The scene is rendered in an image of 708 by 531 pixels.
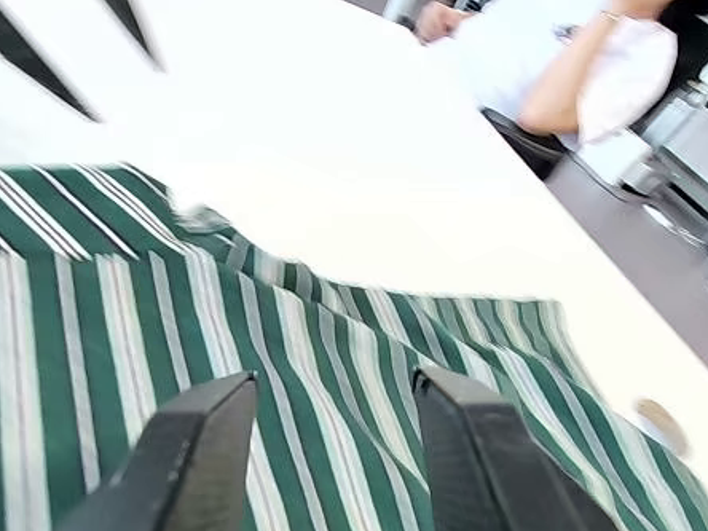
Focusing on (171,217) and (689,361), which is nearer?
(171,217)

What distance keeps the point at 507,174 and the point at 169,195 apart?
36.0cm

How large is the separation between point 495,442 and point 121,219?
0.713 ft

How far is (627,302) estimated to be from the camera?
414mm

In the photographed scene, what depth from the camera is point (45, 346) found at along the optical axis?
0.175 metres

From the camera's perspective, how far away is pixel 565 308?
36.5 cm

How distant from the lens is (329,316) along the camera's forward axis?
0.248 meters

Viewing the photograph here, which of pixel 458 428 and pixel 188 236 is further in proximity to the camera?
pixel 188 236

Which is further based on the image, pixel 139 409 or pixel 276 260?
pixel 276 260

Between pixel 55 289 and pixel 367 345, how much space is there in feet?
0.460

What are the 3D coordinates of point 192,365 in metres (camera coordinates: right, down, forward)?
(-0.066, 0.041, 0.193)

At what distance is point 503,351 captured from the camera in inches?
11.52

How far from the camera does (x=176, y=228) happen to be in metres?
0.246

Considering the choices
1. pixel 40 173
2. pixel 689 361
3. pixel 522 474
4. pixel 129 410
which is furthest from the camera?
pixel 689 361

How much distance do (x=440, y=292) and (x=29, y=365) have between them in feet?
0.739

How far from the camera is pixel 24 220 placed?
210 millimetres

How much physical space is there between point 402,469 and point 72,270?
16.3cm

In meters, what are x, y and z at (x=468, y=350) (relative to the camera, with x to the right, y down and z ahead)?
(0.067, 0.050, 0.279)

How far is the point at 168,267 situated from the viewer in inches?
8.85

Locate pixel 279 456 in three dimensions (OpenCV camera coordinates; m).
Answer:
(-0.029, 0.074, 0.178)

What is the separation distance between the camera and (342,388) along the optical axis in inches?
8.54

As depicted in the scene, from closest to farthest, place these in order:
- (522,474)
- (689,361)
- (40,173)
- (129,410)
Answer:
(522,474)
(129,410)
(40,173)
(689,361)
